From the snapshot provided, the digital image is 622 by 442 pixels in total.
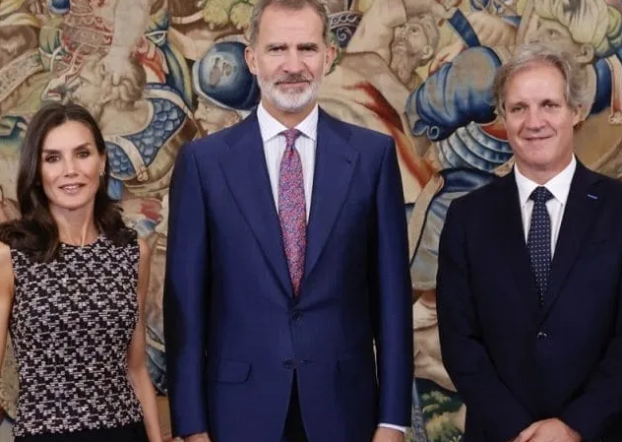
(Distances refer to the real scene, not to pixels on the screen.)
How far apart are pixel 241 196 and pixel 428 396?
184 centimetres

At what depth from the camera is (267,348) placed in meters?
2.53

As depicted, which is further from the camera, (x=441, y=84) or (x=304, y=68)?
(x=441, y=84)

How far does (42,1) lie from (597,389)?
2.48 meters

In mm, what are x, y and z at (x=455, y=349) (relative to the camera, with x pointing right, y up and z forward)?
(344, -308, 2698)

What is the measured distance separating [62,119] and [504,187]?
3.51 feet

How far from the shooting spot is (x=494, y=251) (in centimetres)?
270

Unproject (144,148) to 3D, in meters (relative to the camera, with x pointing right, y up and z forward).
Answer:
(-0.61, 0.26, 4.11)

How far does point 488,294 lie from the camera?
8.82 feet

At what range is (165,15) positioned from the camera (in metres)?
4.07

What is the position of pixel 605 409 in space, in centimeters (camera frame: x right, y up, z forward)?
(66, -42, 254)

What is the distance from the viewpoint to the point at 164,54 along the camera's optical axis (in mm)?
4082

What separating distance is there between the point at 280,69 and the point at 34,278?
0.72m

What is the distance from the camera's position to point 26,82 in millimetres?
4052

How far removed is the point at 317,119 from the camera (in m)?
2.66

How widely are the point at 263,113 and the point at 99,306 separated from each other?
581mm

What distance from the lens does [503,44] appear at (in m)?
4.14

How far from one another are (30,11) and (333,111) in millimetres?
1142

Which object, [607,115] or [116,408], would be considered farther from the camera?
[607,115]

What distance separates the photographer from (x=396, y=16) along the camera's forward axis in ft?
13.5
